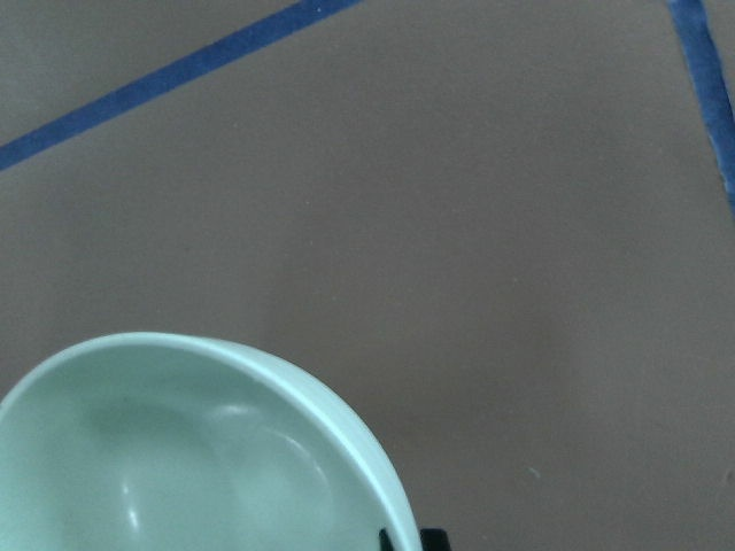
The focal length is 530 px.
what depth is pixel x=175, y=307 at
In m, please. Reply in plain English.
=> In camera coordinates, pixel x=175, y=307 has a depth of 0.227 m.
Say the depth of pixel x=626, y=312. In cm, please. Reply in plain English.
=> Looking through the camera, pixel x=626, y=312 is about 18.4 cm away.
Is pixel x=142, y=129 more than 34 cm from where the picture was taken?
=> no
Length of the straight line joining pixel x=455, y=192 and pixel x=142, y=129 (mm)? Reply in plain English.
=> The straight-line distance between pixel x=455, y=192 and pixel x=142, y=129 is 133 mm.
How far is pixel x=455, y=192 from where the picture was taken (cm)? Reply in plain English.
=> The depth of pixel x=455, y=192 is 19.4 cm.
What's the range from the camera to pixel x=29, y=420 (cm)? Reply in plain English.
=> From where the picture was taken, pixel x=29, y=420 is about 17.9 cm away.
